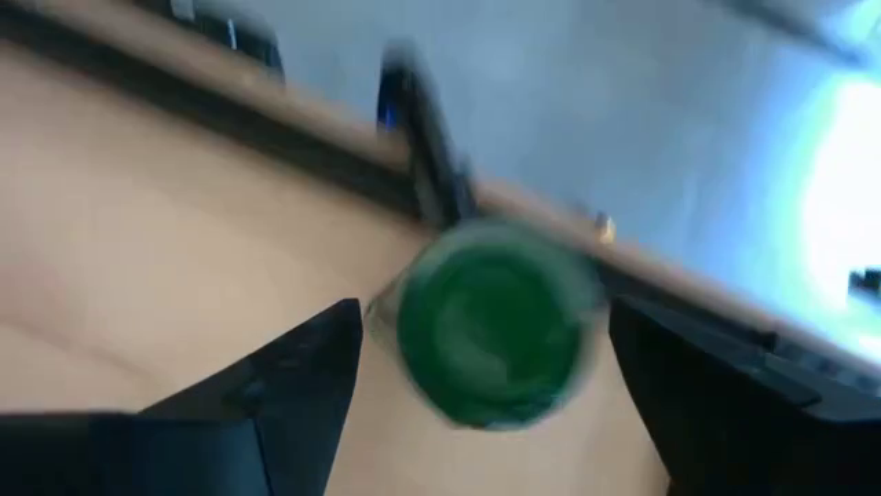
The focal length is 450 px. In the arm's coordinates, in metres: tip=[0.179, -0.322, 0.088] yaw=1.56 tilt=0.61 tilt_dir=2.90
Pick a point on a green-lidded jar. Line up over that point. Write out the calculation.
Green-lidded jar: pixel (490, 327)
Where the gripper would land: (483, 323)
Error right in the picture ≈ -0.002 m
Error up in the picture ≈ -0.002 m
Picture right, in the arm's axes = (cos(yaw), sin(yaw)) = (cos(1.56), sin(1.56)) = (0.011, 1.000)
Picture up, in the arm's axes = (-sin(yaw), cos(yaw)) = (-1.000, 0.011)
Move = error right * picture right + error up * picture up = -0.002 * (0.011, 1.000) + (-0.002) * (-1.000, 0.011) = (0.002, -0.002) m
Goal = tip + move = (0.179, -0.322) + (0.002, -0.002) = (0.181, -0.324) m
Length of the move = sqrt(0.002^2 + (-0.002)^2) = 0.003 m
Lined up already (within 0.02 m)? 0.003 < 0.02, so yes
